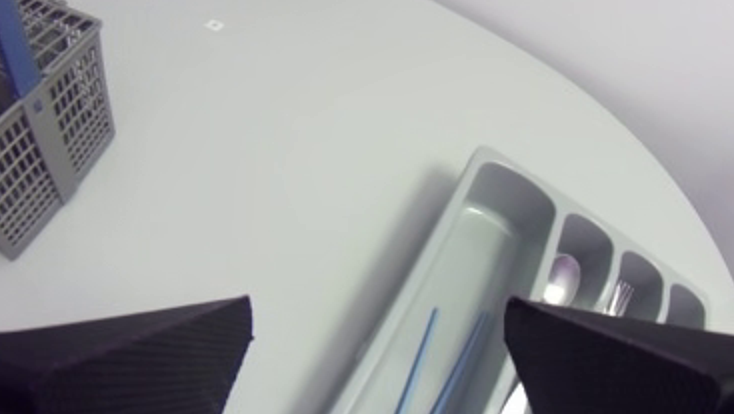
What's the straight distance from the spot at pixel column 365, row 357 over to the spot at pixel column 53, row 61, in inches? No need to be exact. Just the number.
11
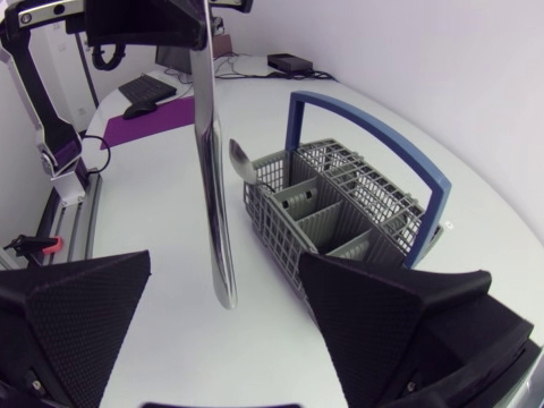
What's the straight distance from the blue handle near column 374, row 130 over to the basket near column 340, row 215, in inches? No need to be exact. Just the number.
5
